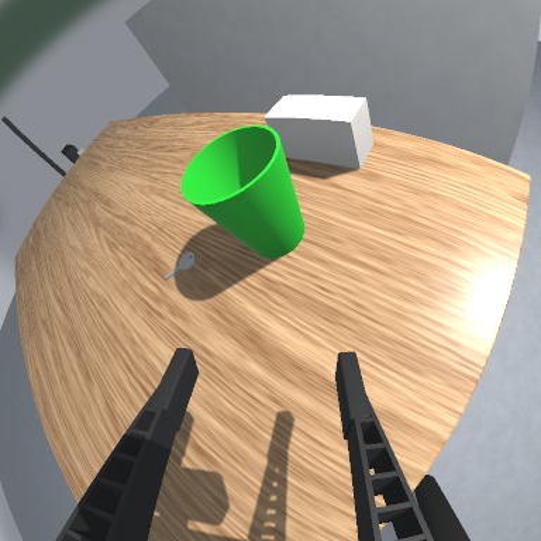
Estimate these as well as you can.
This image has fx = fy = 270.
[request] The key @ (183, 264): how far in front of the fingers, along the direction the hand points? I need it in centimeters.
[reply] 18.6
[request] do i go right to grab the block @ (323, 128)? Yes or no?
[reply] yes
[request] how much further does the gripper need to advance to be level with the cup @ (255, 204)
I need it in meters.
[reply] 0.098
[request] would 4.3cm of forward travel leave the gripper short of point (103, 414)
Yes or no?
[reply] yes
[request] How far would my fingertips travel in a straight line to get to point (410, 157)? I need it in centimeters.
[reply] 27.2
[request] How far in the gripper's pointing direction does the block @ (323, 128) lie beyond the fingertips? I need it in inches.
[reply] 8.0
